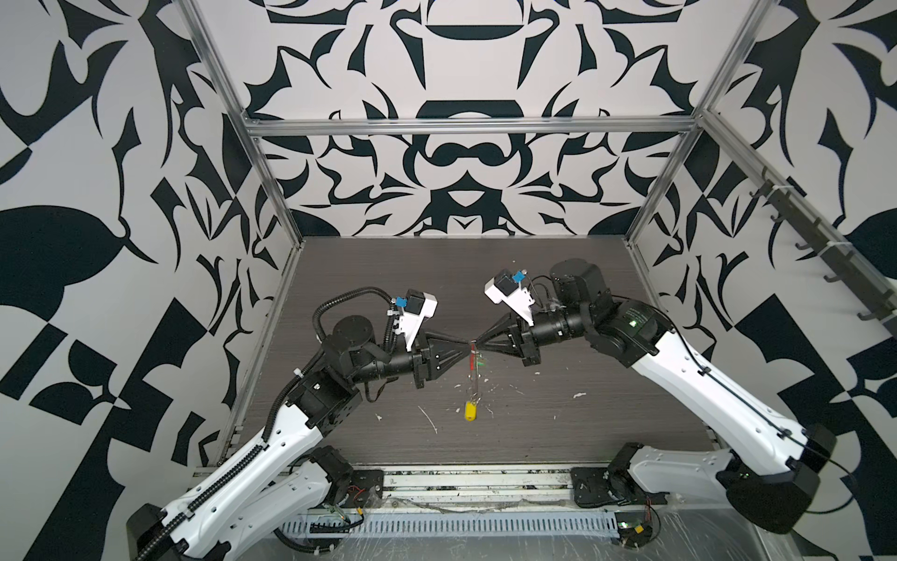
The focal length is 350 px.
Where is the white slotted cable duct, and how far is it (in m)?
(562, 523), 0.717 m
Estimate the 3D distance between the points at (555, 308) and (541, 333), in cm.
4.6
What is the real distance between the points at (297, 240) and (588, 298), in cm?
106.6
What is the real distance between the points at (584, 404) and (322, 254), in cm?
94.3
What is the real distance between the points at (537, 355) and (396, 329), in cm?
22.3
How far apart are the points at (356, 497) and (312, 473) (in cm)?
16.4
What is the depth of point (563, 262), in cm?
53.4
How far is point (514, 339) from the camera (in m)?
0.567
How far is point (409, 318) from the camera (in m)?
0.555
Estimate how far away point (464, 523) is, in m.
0.715
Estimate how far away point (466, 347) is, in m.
0.593
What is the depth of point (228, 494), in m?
0.424
